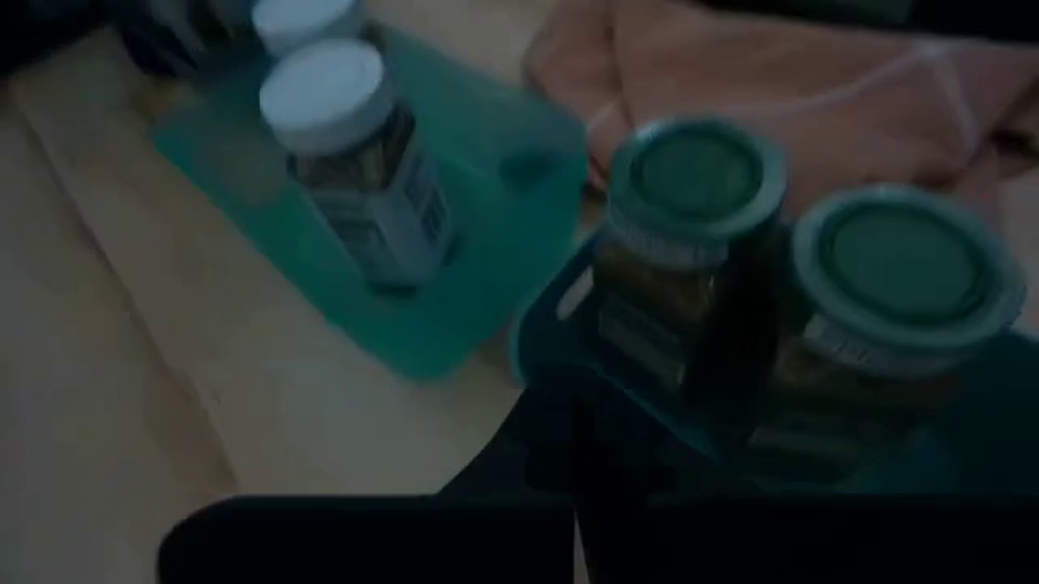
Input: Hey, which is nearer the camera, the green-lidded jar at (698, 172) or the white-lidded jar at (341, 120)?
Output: the green-lidded jar
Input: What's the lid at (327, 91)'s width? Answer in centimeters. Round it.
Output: 4 cm
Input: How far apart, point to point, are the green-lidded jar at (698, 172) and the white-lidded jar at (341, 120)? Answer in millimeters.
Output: 113 mm
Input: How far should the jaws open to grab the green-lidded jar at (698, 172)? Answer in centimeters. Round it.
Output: 4 cm
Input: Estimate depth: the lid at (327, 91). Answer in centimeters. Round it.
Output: 18 cm
